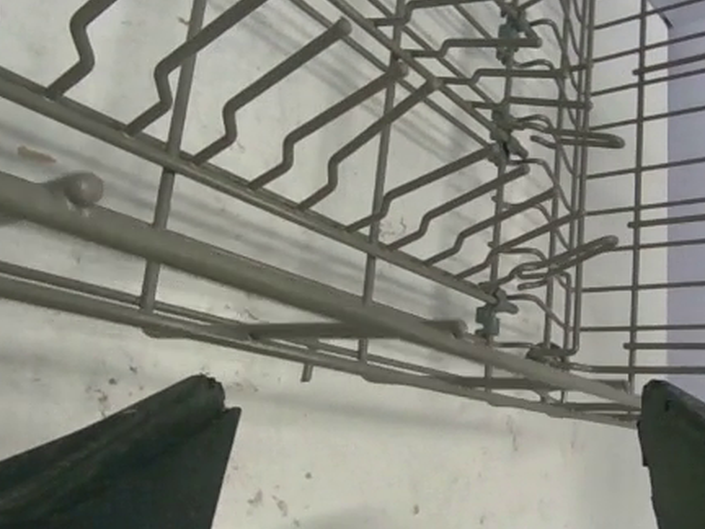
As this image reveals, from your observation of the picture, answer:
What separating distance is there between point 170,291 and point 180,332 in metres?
0.018

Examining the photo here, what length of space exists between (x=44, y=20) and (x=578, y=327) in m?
0.428

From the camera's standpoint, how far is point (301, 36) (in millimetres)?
360

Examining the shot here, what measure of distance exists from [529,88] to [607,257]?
0.663 ft

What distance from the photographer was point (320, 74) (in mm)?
369

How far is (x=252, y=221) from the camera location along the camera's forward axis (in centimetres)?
33.3

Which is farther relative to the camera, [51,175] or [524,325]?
[524,325]

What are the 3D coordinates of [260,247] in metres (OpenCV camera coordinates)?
(-0.041, -0.007, 0.335)

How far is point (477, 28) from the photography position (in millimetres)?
459

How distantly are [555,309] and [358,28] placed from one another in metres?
0.284

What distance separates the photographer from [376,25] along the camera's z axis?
15.70 inches

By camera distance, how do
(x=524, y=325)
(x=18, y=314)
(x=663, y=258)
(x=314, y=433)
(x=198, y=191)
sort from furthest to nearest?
(x=663, y=258) → (x=524, y=325) → (x=314, y=433) → (x=198, y=191) → (x=18, y=314)

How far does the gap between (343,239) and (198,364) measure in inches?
4.08

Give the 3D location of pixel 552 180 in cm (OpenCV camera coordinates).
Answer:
(16.1, -6.7, 55.5)

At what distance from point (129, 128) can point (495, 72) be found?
0.278m

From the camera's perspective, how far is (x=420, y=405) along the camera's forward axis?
0.418 metres

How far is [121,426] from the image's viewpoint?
0.377ft

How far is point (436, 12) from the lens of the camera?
0.449 m

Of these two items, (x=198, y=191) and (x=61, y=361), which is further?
(x=198, y=191)

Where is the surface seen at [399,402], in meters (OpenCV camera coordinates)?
(0.027, 0.079, 0.402)

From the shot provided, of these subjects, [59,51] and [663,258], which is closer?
[59,51]

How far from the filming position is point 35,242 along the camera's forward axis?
0.259 meters

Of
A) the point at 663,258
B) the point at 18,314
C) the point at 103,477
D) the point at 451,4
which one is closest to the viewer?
the point at 103,477
